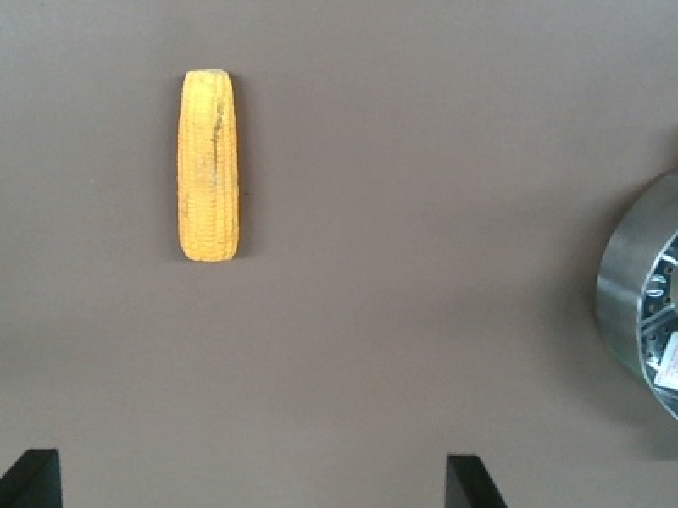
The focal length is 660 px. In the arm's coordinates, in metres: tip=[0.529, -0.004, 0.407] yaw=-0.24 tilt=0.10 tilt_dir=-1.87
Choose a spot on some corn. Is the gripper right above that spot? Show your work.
Corn: at (209, 163)
Where the gripper would land: (288, 198)
Offset right in the picture ≈ -0.060 m
Offset up in the picture ≈ 0.037 m
Picture right, in the arm's axes = (cos(yaw), sin(yaw)) = (cos(-0.24), sin(-0.24)) = (0.971, -0.238)
Picture up, in the arm's axes = (-sin(yaw), cos(yaw)) = (0.238, 0.971)
Move = offset right × picture right + offset up × picture up = -0.060 × (0.971, -0.238) + 0.037 × (0.238, 0.971) = (-0.049, 0.050) m
New position = tip + move = (0.529, -0.004) + (-0.049, 0.050) = (0.480, 0.046) m
Distance to move = √((-0.049)² + 0.050²) = 0.070 m
Lined up (within 0.02 m)? 0.070 ≥ 0.02, so no
